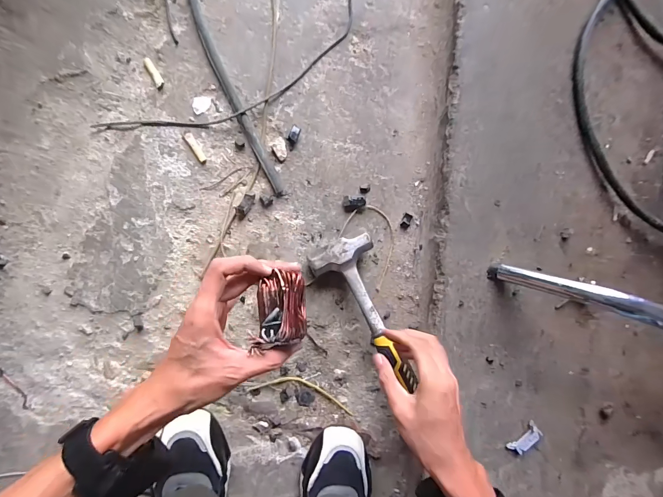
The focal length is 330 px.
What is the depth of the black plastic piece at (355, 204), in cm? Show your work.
Edges: (341, 204), (366, 204)
Actual size ≈ 3.5 cm
Size in pixels = 366 − 341 = 25 px
Distance from the camera = focal length × actual size / size in pixels = 330 × 3.5 / 25 = 46.2 cm
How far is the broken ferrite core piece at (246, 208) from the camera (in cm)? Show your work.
Edges: (254, 193), (237, 218)
Actual size ≈ 4.3 cm
Size in pixels = √((254 − 237)² + (218 − 193)²) = 30 px
Distance from the camera = focal length × actual size / size in pixels = 330 × 4.3 / 30 = 47.3 cm
